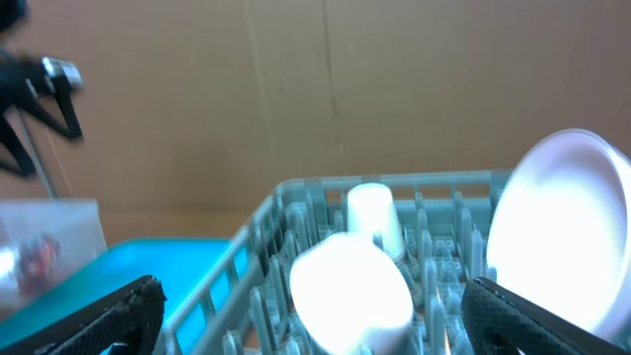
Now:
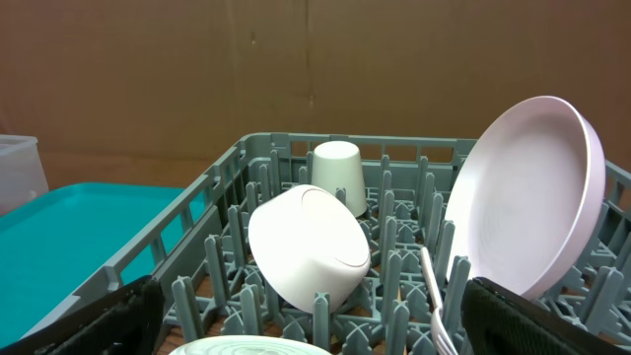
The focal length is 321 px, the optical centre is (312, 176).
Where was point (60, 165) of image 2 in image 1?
[115, 222]
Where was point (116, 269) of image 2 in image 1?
[173, 330]
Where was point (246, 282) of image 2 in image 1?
[292, 335]
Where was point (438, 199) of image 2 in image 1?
[477, 240]
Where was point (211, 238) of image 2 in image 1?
[255, 291]
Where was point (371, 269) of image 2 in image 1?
[415, 315]
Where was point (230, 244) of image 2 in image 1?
[272, 292]
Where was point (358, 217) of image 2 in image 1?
[396, 258]
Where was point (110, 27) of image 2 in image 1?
[156, 96]
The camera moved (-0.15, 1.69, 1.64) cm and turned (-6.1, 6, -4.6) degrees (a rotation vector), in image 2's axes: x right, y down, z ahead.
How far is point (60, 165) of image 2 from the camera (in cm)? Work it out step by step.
Same point in image 1: (115, 222)
Lens distortion: small
With the camera's turn undone = (115, 222) rotated by (6.1, -6, 4.6) degrees = (65, 171)
Disparity in y = 171 − 165 = 6 px, too small to triangulate
Depth ≈ 69.2 cm
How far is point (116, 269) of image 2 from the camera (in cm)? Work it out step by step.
Same point in image 1: (173, 330)
Lens distortion: small
With the camera's turn undone = (173, 330) rotated by (6.1, -6, 4.6) degrees = (127, 284)
Disparity in y = 284 − 269 = 15 px
Pixels from centre = 284 − 176 = 108 px
Depth = (focal length × move down − pixels from centre × move ahead) ÷ disparity = (321 × 1.69 − 108 × 1.64) ÷ 15 = (542.49 − 177.12) ÷ 15 = 365.37 ÷ 15 = 24.4 cm
